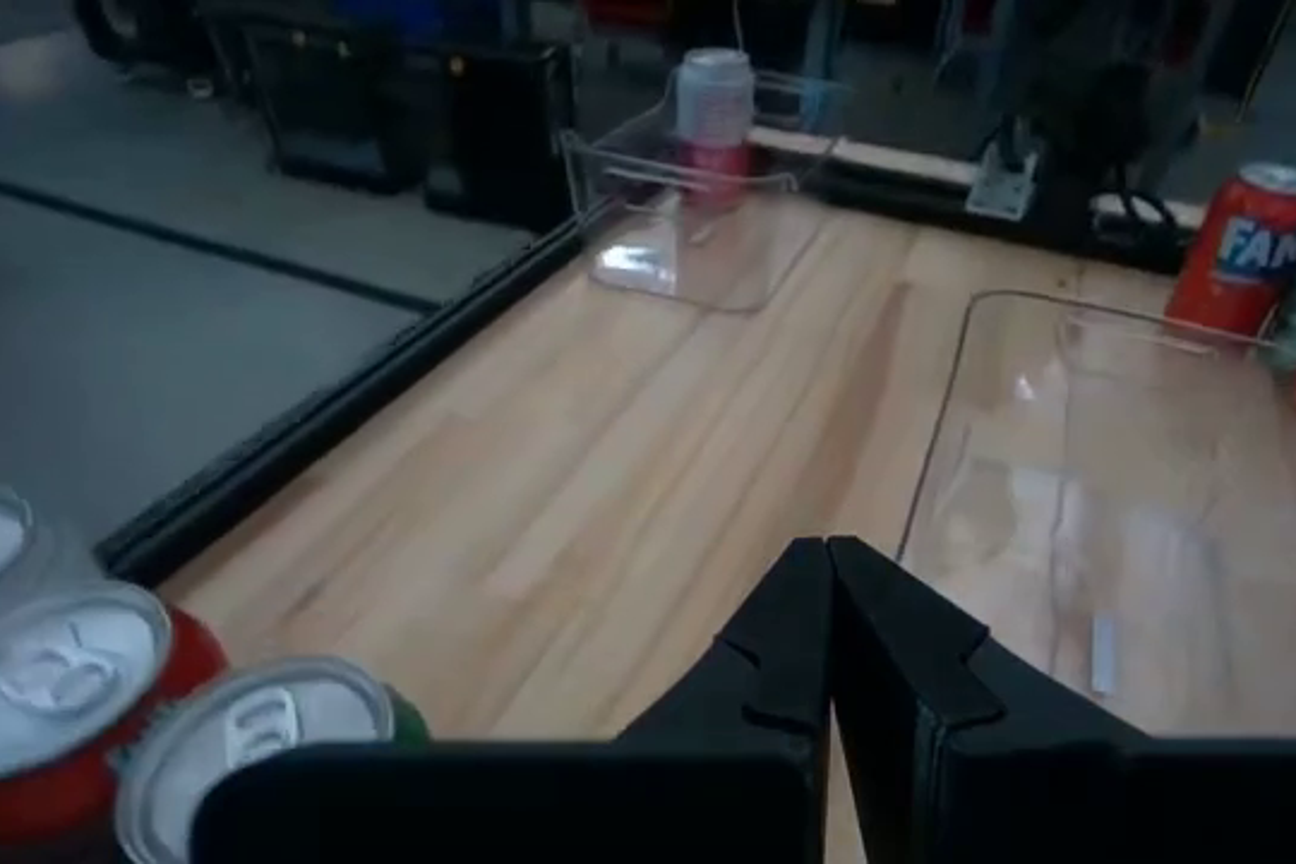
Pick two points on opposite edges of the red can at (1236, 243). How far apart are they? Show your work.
Physical size ≈ 6.3 cm
Endpoints: (1202, 226), (1290, 270)
Apparent size = √((1290 − 1202)² + (270 − 226)²) = 98 px
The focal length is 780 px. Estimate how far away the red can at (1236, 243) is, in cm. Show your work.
Distance from the camera = focal length × physical size / apparent size = 780 × 6.3 / 98 = 50.1 cm
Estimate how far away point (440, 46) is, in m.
2.376
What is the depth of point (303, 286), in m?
2.264
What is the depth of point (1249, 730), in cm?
33.2
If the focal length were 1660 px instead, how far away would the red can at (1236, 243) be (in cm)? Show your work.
Distance from the camera = focal length × physical size / apparent size = 1660 × 6.3 / 98 = 106.7 cm
